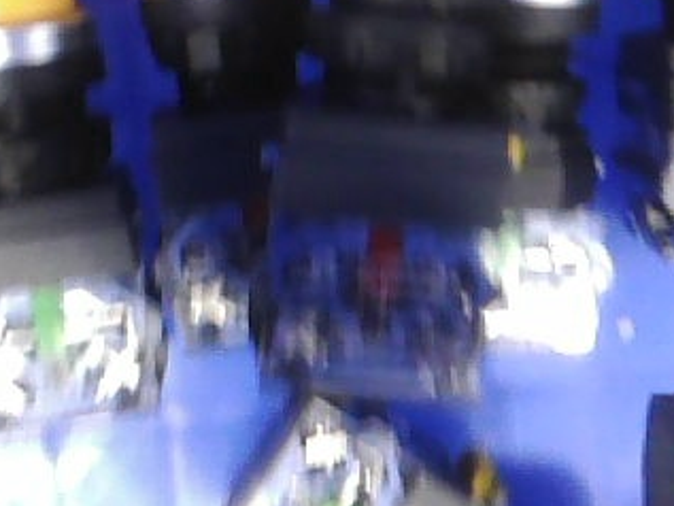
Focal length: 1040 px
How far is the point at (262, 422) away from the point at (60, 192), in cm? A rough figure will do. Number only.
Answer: 7
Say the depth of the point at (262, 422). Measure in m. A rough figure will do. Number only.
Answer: 0.21
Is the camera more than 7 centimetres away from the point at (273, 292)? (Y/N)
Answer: Y.
